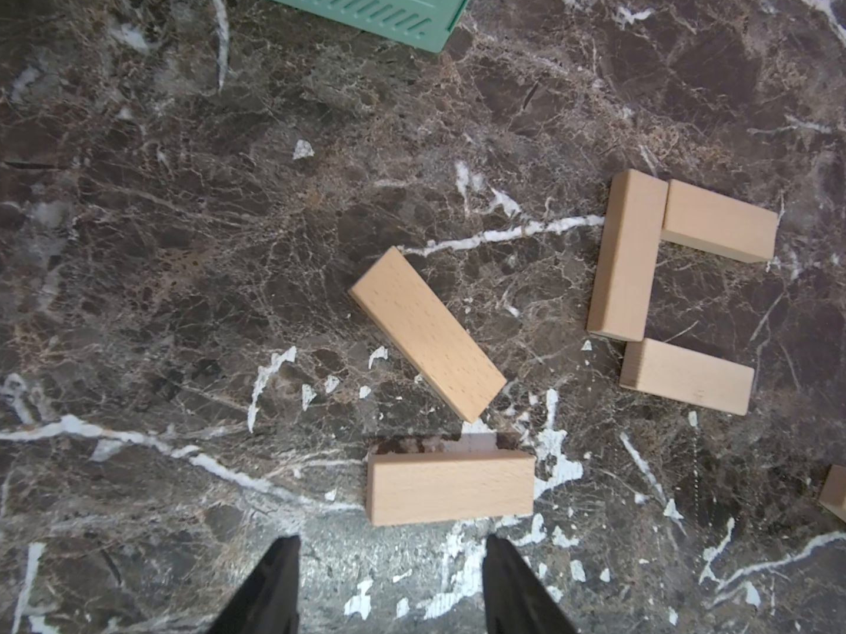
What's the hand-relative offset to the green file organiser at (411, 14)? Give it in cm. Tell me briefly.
0.9cm right, 13.0cm up and 16.8cm forward, relative to the hand.
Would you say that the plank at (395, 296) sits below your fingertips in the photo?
No.
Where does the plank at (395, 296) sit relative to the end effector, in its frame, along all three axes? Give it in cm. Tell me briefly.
Should be 0.1cm right, 1.7cm up and 11.8cm forward.
